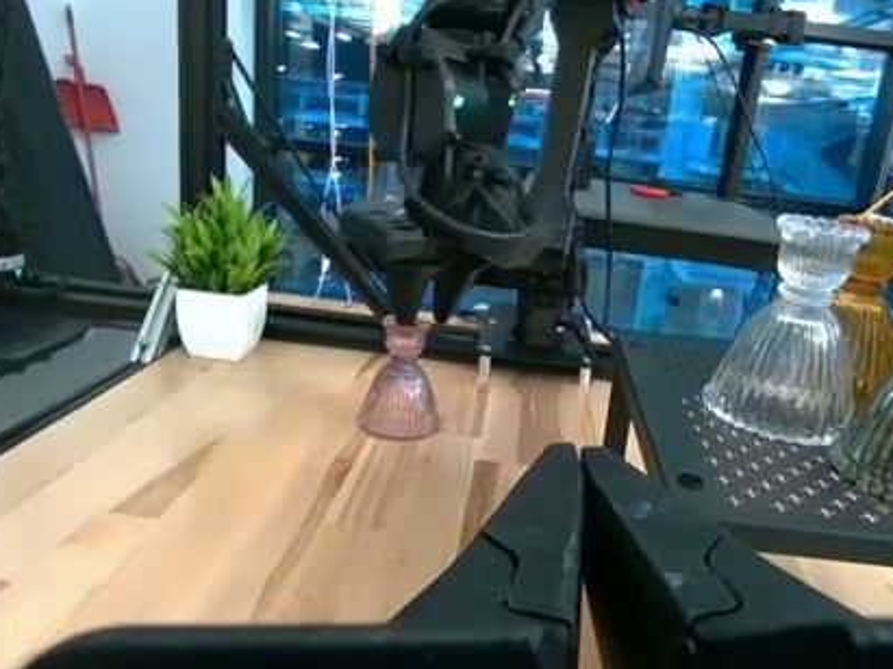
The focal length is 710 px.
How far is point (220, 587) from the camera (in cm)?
37.2
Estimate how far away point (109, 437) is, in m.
0.510
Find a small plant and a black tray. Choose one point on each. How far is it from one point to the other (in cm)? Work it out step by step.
Small plant: at (227, 240), depth ≈ 66.3 cm
Black tray: at (761, 483), depth ≈ 26.1 cm
Gap across the image ≈ 39.8 cm
Depth gap = 66.3 − 26.1 = 40.2 cm
Distance = √(gap across the image² + depth gap²) = √(39.8² + 40.2²) = 56.6 cm
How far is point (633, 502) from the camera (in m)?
0.083
